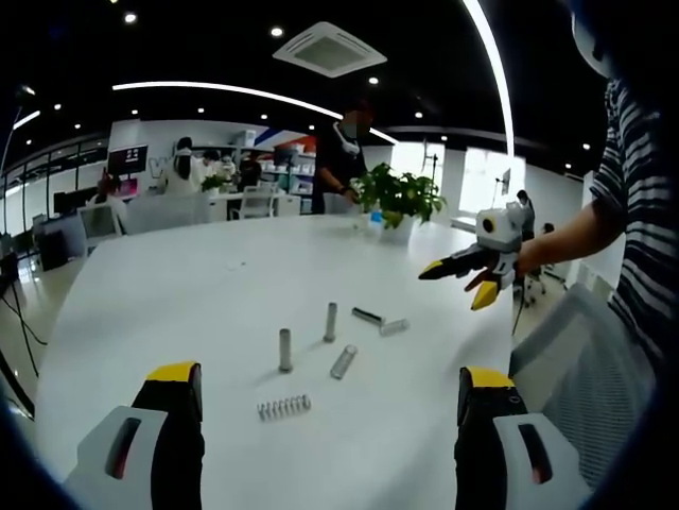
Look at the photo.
Estimate the true distance between point (380, 408) and point (297, 223). Reply in plain English.
Straight-line distance, point (380, 408) to point (297, 223): 101.3 cm.
How far are point (402, 411) and point (488, 329) from each other? Reply in plain English.
Measured point to point, point (402, 411) and point (488, 329) are 26.8 cm apart.
Could you work out the distance between point (352, 224) and point (506, 294)? Reply in plain English.
The estimated distance from point (506, 294) to point (352, 224) is 87.1 cm.
Estimate how far from the lens point (488, 329) is. Reply in plain English.
The image puts point (488, 329) at a depth of 34.1 cm.
